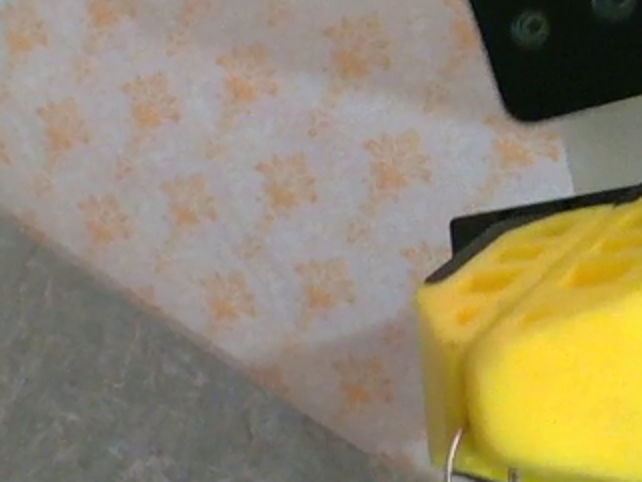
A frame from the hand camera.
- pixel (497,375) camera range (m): 0.109
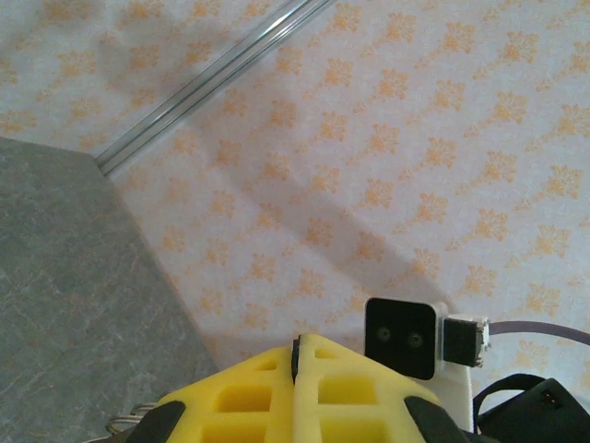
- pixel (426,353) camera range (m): 0.195
